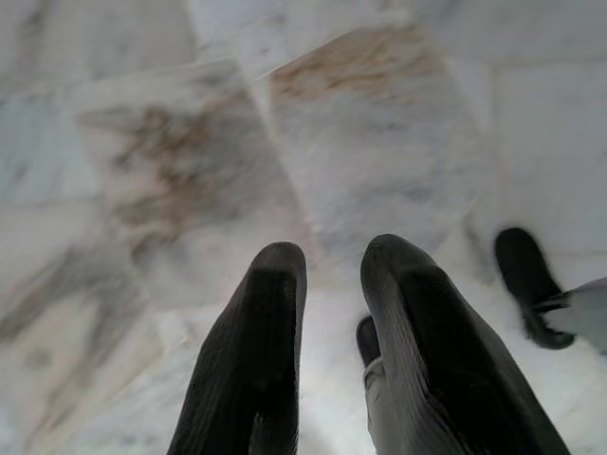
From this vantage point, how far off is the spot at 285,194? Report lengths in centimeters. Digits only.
66.9
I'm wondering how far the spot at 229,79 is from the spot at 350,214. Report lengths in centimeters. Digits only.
32.5
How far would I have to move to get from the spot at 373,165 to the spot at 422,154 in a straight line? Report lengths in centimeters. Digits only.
8.4
